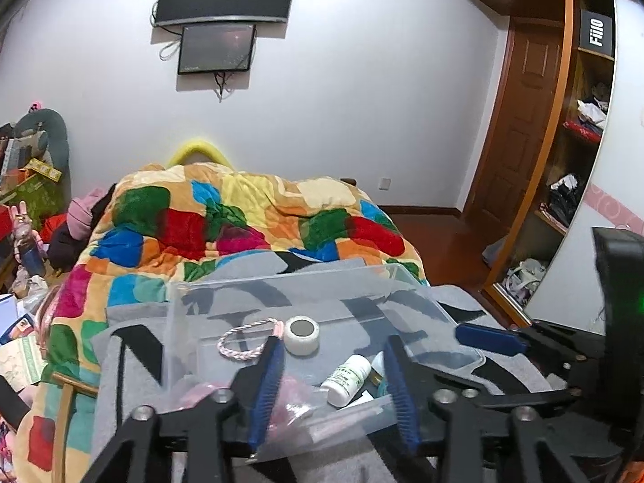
The white tape roll — how wide is it in reality?
1) 4 centimetres
2) 7 centimetres
Answer: 1)
Compute the depth of the patchwork quilt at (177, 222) in camera coordinates.
1) 60 centimetres
2) 39 centimetres
Answer: 1)
ok so the small white bottle at (348, 377) and the white tape roll, which one is further away from the camera in this shot
1) the white tape roll
2) the small white bottle
Answer: 1)
